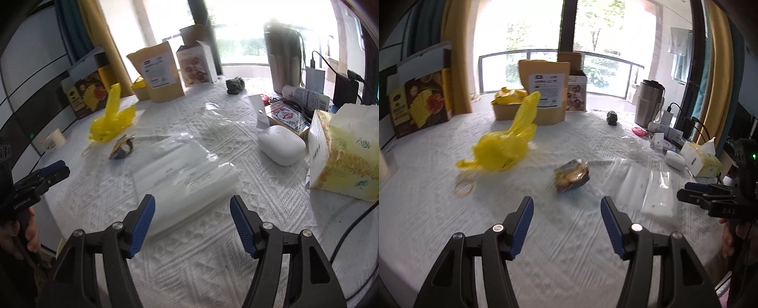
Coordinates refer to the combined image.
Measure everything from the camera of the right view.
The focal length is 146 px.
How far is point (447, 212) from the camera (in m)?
0.155
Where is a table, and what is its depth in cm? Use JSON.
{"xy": [568, 260], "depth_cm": 13.4}
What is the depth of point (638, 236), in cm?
6.6
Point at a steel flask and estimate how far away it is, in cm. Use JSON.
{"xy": [649, 107], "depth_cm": 40.2}
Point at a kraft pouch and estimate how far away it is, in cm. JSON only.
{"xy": [545, 93], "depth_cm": 35.1}
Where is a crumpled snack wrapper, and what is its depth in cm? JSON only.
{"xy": [571, 174], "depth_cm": 21.3}
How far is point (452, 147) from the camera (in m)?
0.288
